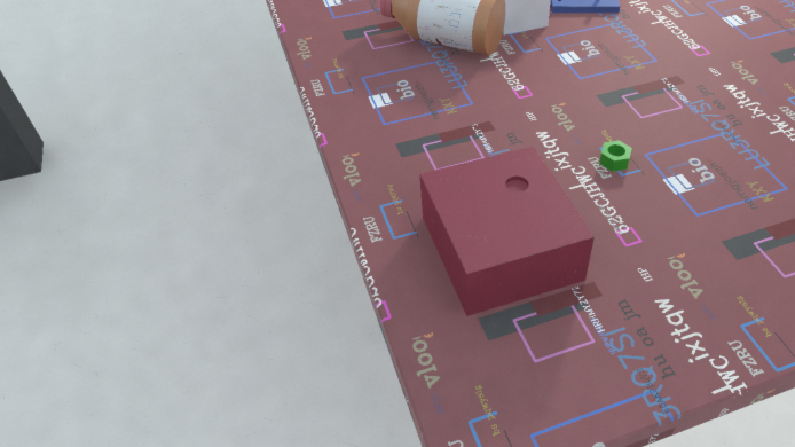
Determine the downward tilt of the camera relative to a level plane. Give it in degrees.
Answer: 46
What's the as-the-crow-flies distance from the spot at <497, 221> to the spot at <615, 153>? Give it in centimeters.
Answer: 18.2
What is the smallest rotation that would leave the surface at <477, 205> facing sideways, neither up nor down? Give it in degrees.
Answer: 90
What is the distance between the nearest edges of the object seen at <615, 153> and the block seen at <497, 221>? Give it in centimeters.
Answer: 7.5
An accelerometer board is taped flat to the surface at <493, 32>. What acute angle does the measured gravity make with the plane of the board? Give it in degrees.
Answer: 0
